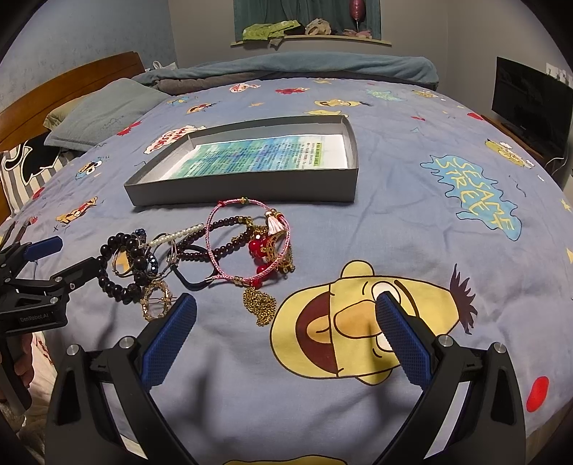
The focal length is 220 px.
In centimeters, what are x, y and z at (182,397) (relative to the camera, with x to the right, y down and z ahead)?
(-7.1, 11.3, 10.9)

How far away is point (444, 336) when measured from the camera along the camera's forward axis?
2.47 inches

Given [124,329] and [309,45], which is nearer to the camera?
[124,329]

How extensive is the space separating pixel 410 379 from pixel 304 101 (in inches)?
25.32

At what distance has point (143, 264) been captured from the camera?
0.578 feet

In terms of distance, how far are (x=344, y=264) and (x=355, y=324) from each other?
0.150 ft

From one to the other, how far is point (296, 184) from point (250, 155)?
0.15 metres

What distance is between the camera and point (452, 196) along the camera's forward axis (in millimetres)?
210

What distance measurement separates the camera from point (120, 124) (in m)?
0.65

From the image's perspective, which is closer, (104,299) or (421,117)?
(104,299)

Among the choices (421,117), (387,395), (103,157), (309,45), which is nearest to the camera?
(387,395)

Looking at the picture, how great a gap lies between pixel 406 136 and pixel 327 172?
257mm

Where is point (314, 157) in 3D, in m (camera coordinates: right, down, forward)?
(0.037, -0.099, 0.281)

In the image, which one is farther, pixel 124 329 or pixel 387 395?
pixel 124 329

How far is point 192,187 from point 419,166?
28.6 cm

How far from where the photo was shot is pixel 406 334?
0.07 metres

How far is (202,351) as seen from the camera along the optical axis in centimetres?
13.4

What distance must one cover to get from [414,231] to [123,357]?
0.20 m

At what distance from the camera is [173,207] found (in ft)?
0.79

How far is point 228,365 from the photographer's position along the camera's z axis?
0.415 ft

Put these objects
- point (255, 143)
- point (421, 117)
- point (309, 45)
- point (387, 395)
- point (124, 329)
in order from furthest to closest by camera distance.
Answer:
1. point (309, 45)
2. point (421, 117)
3. point (255, 143)
4. point (124, 329)
5. point (387, 395)

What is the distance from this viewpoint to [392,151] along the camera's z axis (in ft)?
0.93

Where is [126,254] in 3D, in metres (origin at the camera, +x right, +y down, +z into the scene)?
(-0.176, 0.024, 0.199)
